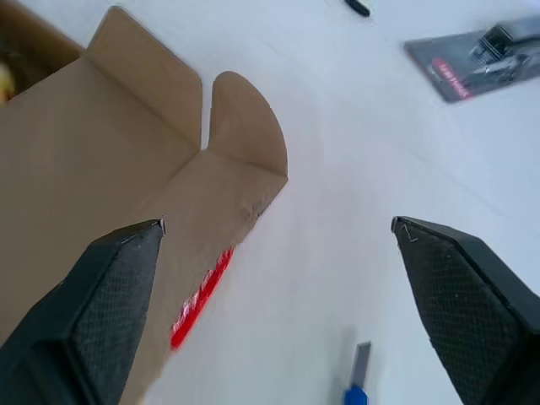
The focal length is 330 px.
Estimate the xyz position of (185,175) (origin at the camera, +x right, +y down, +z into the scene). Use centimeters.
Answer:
(-5.3, -1.9, 22.6)

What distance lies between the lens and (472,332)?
65mm

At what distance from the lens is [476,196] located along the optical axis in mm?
295

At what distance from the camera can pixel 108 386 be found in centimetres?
6.5

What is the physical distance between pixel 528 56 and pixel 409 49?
154mm

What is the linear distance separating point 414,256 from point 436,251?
0.012 m

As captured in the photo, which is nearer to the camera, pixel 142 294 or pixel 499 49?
pixel 142 294

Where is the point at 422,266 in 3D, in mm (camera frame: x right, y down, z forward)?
(41, 16, 85)

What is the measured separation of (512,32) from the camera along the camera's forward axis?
0.391m

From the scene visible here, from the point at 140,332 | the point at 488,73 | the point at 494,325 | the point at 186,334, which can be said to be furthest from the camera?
the point at 488,73

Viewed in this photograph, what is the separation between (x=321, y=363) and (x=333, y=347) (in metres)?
0.012

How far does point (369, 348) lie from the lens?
0.204 meters

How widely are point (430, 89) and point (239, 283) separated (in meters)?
0.301

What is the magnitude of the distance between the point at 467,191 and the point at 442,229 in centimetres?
25.4

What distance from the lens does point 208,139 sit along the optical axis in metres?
0.240

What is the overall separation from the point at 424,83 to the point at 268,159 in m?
0.241

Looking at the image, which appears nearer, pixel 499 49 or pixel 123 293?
pixel 123 293

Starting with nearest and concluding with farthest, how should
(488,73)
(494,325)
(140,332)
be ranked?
(494,325)
(140,332)
(488,73)

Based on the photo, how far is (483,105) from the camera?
1.188 feet

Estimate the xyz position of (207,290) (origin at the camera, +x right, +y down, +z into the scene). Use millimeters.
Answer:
(-31, 49, 184)

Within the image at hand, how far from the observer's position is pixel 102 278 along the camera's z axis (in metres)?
0.064

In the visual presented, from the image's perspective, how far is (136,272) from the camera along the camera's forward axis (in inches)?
3.17

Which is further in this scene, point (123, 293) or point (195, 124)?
point (195, 124)
